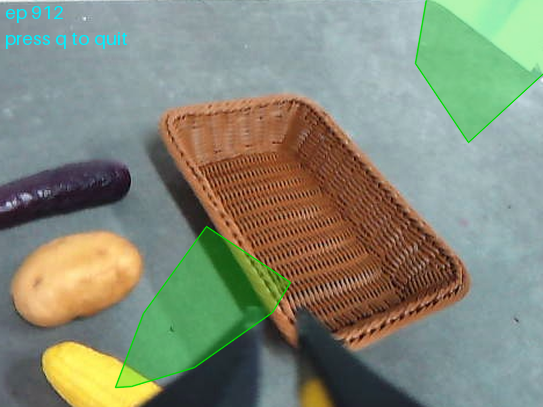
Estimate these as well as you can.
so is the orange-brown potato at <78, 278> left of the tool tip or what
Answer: Yes.
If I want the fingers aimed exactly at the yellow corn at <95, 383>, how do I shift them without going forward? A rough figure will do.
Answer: Getting the TCP in line with the yellow corn at <95, 383> takes 0.12 m to the left and 0.15 m down.
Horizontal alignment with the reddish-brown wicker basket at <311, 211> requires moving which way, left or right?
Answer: Relative to the end effector, the reddish-brown wicker basket at <311, 211> falls on the right.
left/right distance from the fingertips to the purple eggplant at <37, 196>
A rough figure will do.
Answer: Seen from the wrist camera, the purple eggplant at <37, 196> is offset from the fingertips by 0.20 m to the left.
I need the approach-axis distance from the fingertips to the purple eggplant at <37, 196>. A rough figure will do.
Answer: The approach-axis offset between the TCP and the purple eggplant at <37, 196> is 0.31 m.
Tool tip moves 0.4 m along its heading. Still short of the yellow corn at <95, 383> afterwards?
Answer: No.
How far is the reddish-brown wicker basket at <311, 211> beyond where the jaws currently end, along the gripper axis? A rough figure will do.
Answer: Ignoring sideways offset, the reddish-brown wicker basket at <311, 211> is ahead of the fingertips along the tool axis by 0.41 m.
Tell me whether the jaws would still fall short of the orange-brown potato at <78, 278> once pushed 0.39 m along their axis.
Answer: No.
